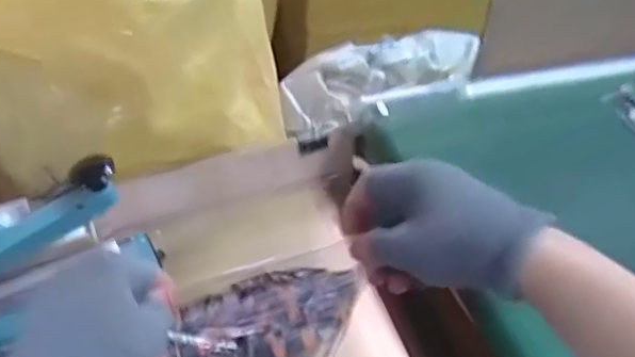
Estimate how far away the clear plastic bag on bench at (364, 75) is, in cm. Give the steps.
Endpoints: (282, 114), (478, 35)
Physical size ≈ 40.1 cm
Size in pixels = sqrt((478 - 282)^2 + (114 - 35)^2) = 211 px
Focal length ≈ 590 px
Distance from the camera = focal length * physical size / size in pixels = 590 * 40.1 / 211 = 112.1 cm
